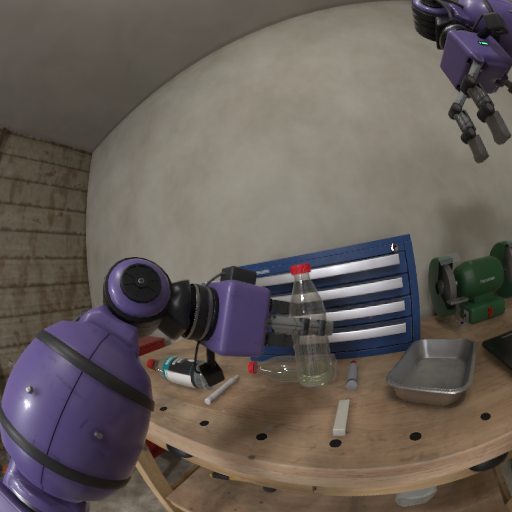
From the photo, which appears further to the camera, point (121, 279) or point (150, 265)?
point (150, 265)

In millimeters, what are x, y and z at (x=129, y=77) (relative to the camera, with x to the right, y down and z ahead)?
(-946, -1335, 1064)

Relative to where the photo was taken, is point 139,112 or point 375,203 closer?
point 375,203

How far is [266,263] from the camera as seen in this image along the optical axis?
24.20 inches

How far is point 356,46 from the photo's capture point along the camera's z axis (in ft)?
2.210

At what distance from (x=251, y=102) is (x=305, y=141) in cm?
39.2

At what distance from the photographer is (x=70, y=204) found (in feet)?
5.059

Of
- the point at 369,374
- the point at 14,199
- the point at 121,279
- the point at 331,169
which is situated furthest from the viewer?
the point at 14,199

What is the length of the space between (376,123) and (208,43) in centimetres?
125.0

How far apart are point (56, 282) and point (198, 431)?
1935mm

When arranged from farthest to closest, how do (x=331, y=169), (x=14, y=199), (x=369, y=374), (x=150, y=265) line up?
(x=14, y=199)
(x=331, y=169)
(x=369, y=374)
(x=150, y=265)

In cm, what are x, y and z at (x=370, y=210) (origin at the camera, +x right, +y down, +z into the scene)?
(41.6, -16.5, 71.4)

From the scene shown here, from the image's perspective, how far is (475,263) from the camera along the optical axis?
1.394ft

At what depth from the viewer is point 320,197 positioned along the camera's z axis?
795mm

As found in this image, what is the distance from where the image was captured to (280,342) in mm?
330

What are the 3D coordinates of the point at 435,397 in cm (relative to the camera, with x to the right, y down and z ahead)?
(28.1, 22.2, 21.1)

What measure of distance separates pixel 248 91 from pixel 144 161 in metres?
0.826

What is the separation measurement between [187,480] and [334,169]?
1.495 meters

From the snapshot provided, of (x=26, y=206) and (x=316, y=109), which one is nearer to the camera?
(x=316, y=109)

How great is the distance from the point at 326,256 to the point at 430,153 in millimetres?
634

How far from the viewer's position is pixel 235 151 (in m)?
0.959

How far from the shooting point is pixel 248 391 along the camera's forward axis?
443 mm

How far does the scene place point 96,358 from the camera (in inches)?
4.17
